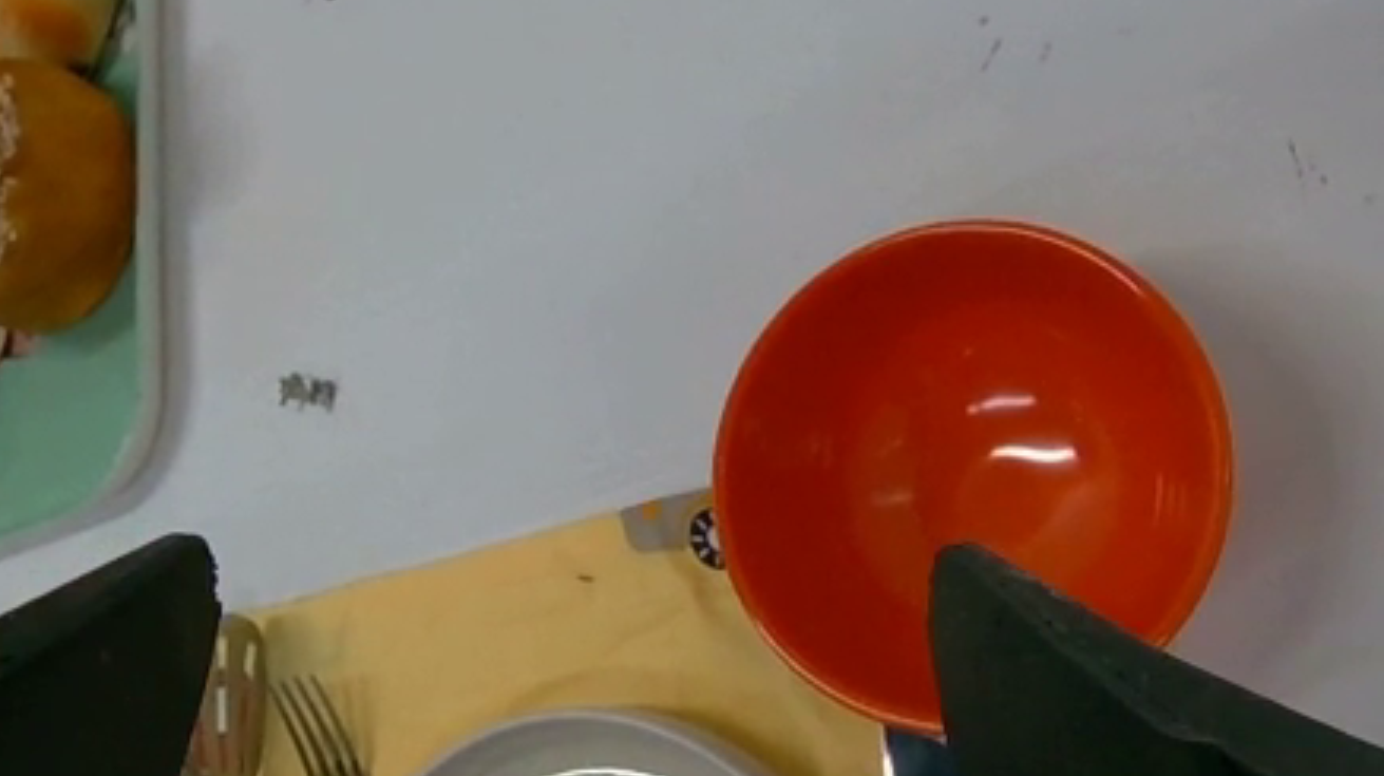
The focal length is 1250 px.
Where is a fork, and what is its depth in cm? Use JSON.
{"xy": [327, 758], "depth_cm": 40.6}
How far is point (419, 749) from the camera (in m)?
0.388
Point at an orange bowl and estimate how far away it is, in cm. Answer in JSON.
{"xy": [983, 384], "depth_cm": 29.0}
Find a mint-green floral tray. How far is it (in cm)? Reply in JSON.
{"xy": [68, 403], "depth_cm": 51.8}
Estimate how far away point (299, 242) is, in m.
0.471
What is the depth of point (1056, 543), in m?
0.279
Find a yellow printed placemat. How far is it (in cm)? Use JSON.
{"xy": [609, 609], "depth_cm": 36.2}
